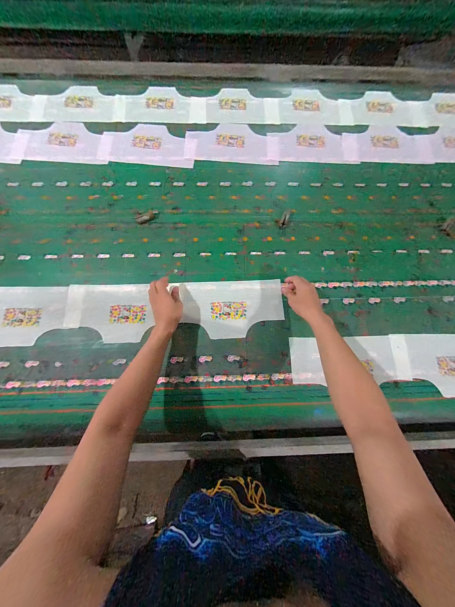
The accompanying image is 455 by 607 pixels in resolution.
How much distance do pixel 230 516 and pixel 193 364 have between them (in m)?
0.313

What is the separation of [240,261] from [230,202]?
0.207 meters

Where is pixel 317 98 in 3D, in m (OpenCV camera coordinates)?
(0.330, -0.752, 0.758)

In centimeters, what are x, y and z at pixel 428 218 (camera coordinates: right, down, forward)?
(63.9, -26.9, 65.7)

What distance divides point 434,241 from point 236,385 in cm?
74.0

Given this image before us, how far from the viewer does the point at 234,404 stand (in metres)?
0.545

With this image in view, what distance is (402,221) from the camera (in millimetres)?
656

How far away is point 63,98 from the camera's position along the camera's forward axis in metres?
0.729

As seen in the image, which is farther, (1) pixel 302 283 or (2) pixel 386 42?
(2) pixel 386 42

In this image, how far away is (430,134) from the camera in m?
0.734

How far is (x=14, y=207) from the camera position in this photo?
0.658 m

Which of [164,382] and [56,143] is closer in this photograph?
[164,382]

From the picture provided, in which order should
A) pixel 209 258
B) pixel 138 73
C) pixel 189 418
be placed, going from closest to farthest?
pixel 189 418 < pixel 209 258 < pixel 138 73

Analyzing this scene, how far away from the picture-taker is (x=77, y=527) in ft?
0.732

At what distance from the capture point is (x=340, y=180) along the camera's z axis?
67.8cm

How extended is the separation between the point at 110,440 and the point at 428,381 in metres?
0.748

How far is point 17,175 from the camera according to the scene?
661mm

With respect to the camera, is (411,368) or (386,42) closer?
(411,368)

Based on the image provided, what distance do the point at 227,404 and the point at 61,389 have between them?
42.8 cm

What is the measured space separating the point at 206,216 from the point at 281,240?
0.828ft

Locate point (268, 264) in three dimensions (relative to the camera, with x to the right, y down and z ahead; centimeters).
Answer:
(12.5, -11.9, 63.0)

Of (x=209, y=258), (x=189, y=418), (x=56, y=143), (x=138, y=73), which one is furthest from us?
(x=138, y=73)

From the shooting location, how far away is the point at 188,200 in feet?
2.193
